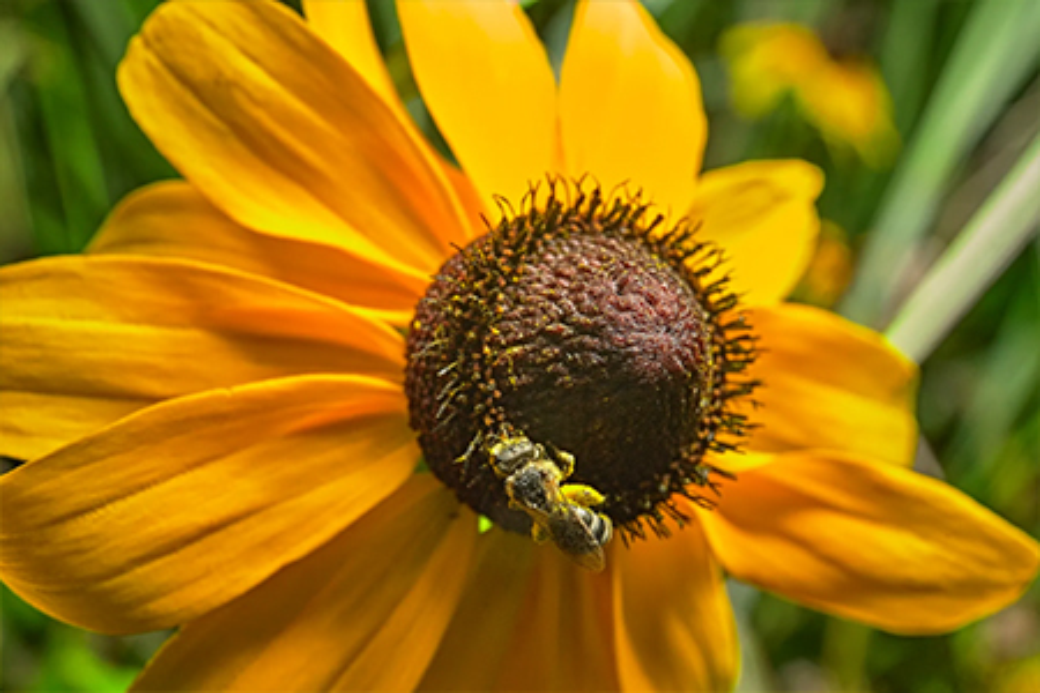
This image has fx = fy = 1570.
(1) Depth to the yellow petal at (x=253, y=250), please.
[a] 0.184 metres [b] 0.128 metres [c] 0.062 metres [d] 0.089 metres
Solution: d
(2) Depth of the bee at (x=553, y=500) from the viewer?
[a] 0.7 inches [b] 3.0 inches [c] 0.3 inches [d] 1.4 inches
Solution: b
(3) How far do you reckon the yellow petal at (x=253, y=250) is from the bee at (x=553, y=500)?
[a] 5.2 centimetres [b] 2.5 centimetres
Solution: b
